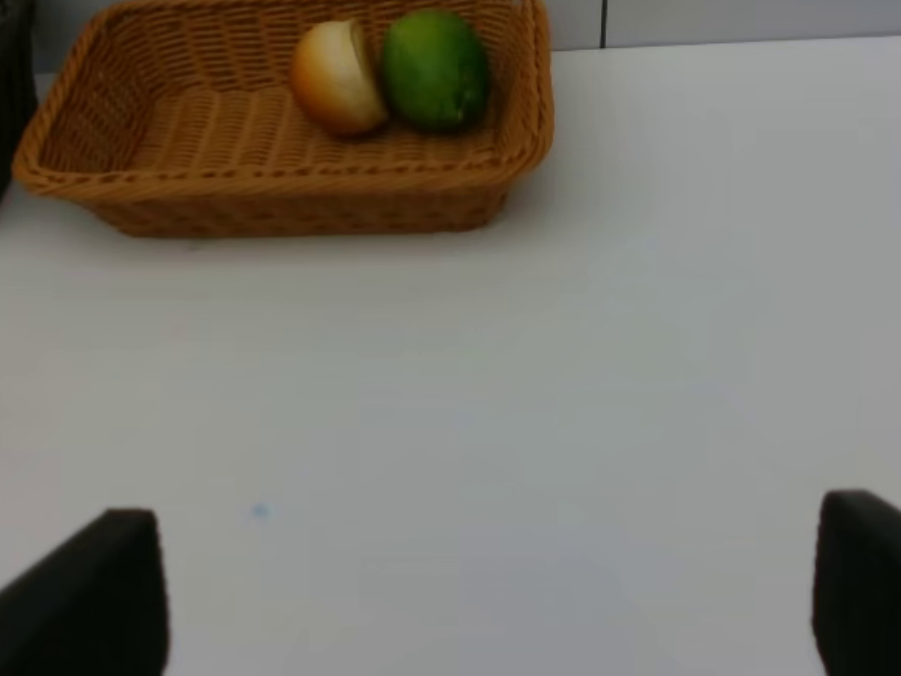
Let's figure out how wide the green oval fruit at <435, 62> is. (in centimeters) 6.3 cm
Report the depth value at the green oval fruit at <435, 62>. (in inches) 21.5 in
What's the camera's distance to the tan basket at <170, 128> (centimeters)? 60.9 cm
